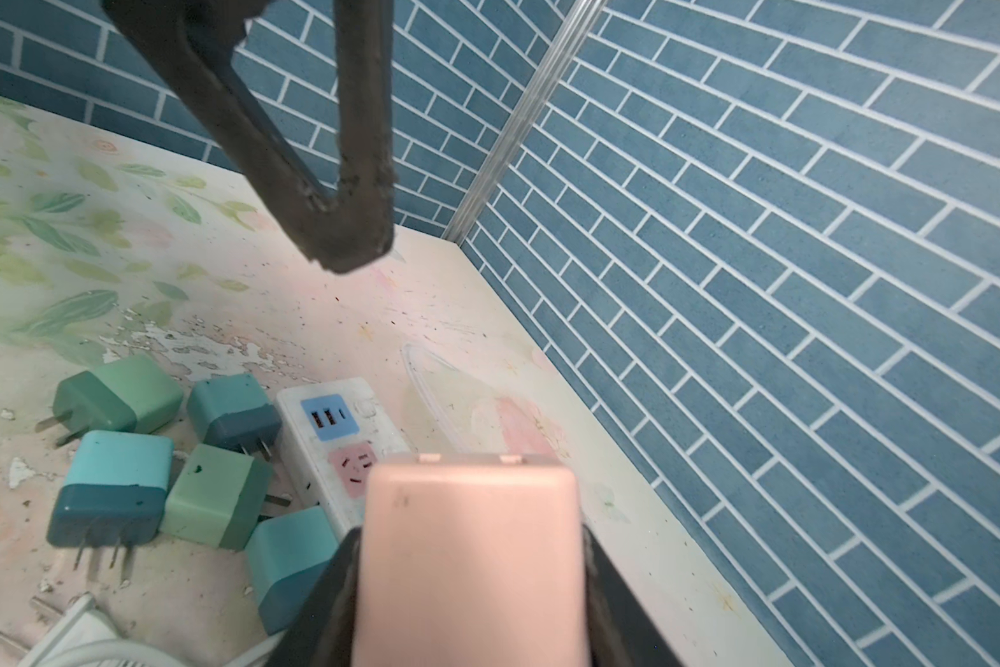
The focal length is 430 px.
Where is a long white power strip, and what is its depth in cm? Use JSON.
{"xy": [339, 432], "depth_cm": 30.2}
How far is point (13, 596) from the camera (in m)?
0.18
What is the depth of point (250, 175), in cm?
9.0
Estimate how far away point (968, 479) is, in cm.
40.0
